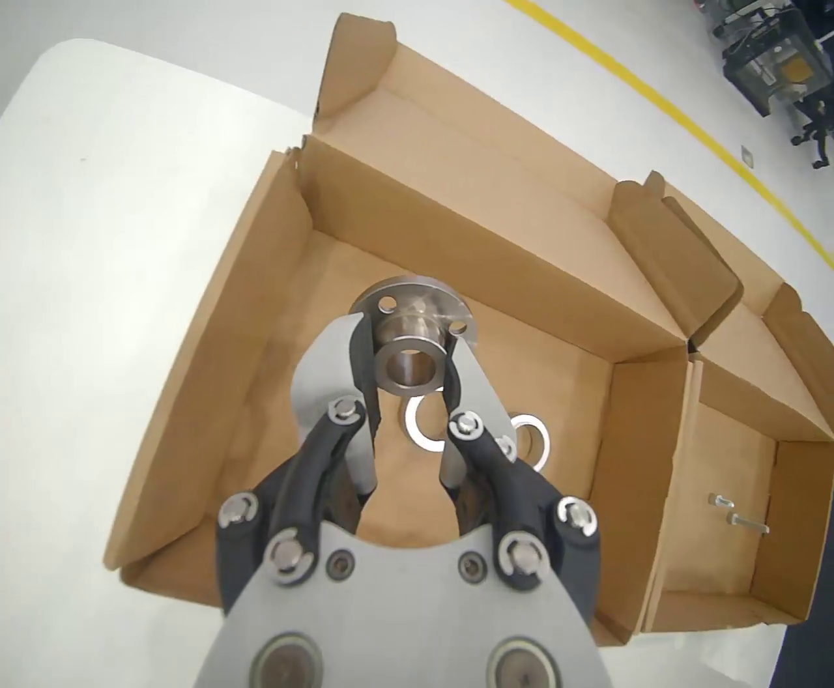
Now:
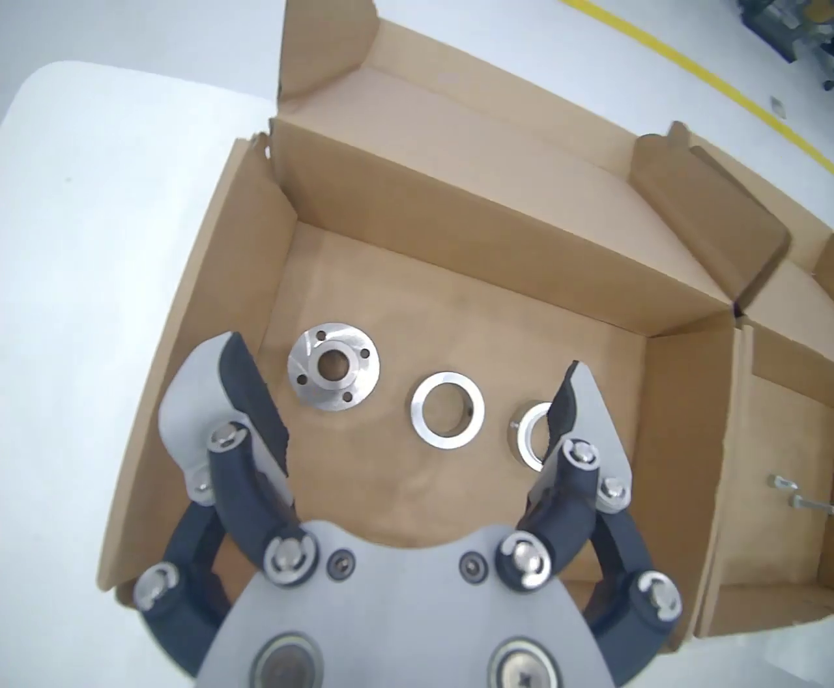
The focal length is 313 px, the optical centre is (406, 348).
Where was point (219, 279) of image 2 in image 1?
[245, 278]
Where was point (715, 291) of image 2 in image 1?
[674, 328]
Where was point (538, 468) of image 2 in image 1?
hidden
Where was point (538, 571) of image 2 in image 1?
on the gripper
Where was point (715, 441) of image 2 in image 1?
[665, 458]
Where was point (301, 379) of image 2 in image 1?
hidden
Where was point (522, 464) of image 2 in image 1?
hidden
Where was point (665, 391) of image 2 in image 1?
[625, 411]
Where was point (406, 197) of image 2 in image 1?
[418, 220]
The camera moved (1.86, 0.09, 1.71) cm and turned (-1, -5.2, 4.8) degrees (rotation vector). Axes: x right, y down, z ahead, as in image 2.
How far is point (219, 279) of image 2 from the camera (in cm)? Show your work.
Same point in image 1: (245, 278)
Lens distortion: small
With the camera's turn undone = (245, 278) rotated by (1, 5.2, -4.8) degrees = (274, 287)
Parallax in x = 274 - 219 = 55 px
Pixels from centre = 274 - 406 = -132 px
Depth = (focal length · move right - pixels from centre · move ahead) / parallax = (313 · 1.86 - (-132) · 1.71) / 55 = (582.18 - (-225.72)) / 55 = 807.9 / 55 = 14.7 cm
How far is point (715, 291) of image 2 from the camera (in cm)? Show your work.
Same point in image 1: (674, 328)
Lens distortion: too large to triangulate
Estimated depth ≈ 20.1 cm
